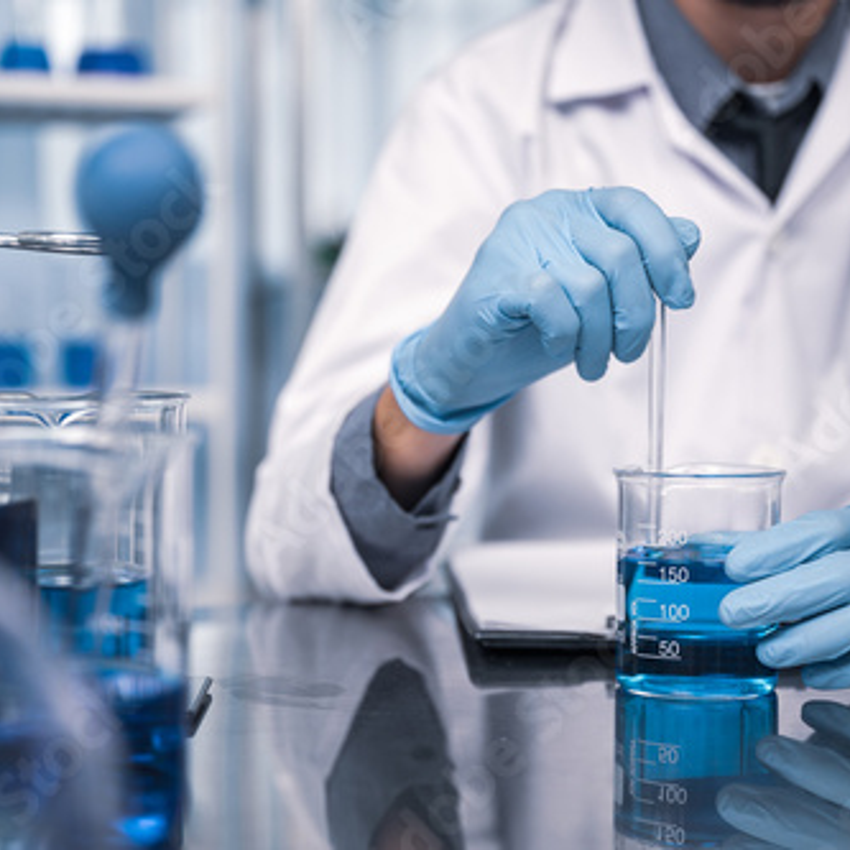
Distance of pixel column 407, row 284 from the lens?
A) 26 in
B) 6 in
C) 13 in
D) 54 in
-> D
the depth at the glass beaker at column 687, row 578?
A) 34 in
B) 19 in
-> A
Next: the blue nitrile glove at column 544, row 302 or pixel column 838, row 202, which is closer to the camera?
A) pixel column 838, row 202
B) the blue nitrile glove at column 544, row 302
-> B
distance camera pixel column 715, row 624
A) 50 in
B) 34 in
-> B
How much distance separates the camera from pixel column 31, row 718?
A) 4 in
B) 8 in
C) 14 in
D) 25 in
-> D
